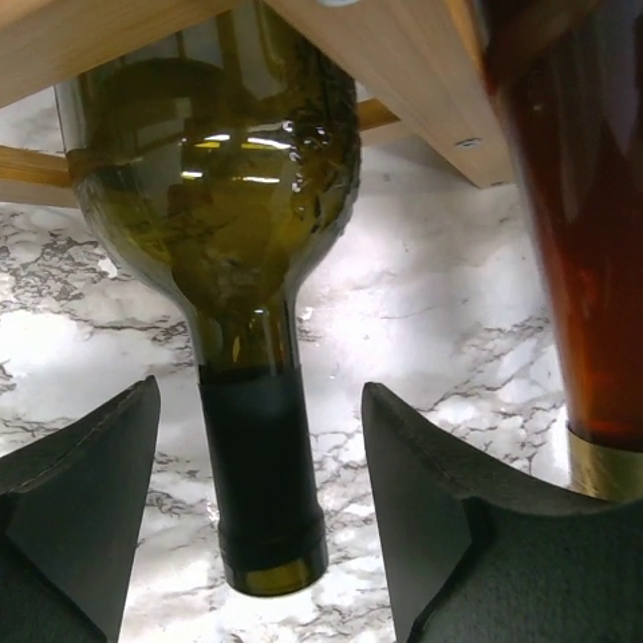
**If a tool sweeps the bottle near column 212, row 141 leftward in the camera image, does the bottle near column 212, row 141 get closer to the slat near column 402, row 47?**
no

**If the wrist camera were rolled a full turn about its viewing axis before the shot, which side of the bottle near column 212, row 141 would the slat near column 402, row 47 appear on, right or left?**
right

